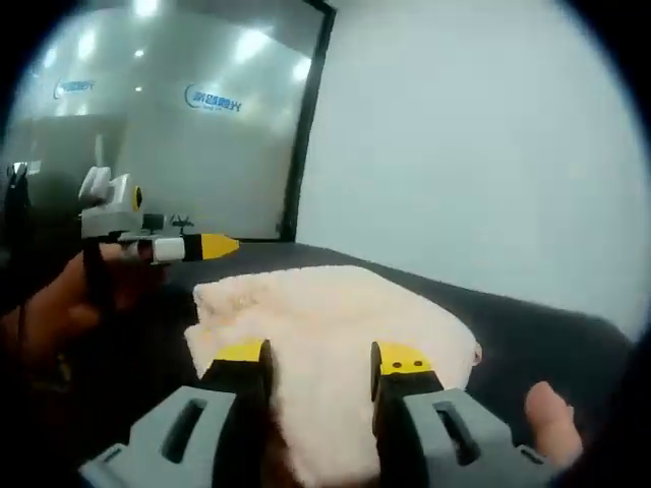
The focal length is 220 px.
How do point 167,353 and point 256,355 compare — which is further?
point 167,353

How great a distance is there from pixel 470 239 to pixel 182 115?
1031mm

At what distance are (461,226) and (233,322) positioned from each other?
55.7 centimetres

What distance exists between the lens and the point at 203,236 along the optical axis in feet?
0.665

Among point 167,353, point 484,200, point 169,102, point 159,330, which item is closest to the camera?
point 167,353

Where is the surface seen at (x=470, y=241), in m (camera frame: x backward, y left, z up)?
(-0.466, -0.376, 0.006)

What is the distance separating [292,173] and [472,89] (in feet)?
2.662

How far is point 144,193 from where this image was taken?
558 mm

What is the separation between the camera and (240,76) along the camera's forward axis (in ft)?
2.148

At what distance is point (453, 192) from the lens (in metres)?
0.493

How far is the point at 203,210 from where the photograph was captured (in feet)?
2.409

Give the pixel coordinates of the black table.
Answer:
(530, 314)

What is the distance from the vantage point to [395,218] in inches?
24.78

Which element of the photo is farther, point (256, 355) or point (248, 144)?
point (248, 144)

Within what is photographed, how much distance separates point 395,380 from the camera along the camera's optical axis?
0.068 meters

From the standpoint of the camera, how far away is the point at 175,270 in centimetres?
32.6

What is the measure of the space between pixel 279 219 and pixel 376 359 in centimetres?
91.8

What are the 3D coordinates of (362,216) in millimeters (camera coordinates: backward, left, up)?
(-717, -127, 94)
